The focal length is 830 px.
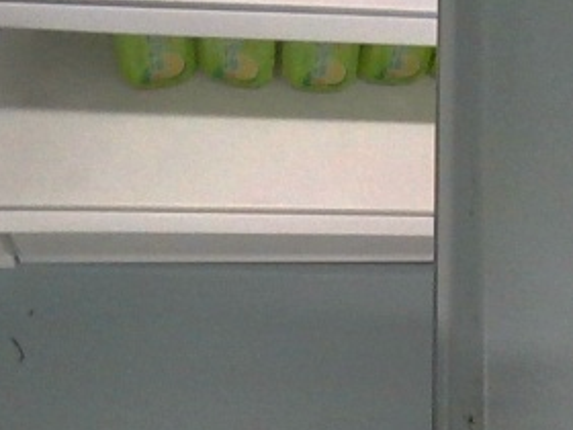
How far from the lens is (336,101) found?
3.461 feet

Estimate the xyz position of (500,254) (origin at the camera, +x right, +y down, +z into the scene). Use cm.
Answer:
(3.0, 0.6, 11.4)

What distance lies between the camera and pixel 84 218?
0.97 m

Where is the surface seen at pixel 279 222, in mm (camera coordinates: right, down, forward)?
(-6, 10, 968)

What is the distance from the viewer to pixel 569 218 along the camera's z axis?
0.12 meters

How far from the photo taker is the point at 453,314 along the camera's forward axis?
90 millimetres

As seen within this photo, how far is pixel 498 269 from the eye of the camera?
11.1 centimetres

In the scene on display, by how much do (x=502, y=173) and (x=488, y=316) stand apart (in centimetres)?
3.0

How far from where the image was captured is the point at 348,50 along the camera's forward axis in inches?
39.70

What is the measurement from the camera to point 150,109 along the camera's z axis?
104.9 centimetres

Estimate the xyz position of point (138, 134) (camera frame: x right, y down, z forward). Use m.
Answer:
(-0.173, -0.093, 1.027)

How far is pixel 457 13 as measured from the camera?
0.11 m

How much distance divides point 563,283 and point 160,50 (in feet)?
3.08

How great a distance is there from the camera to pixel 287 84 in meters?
1.07
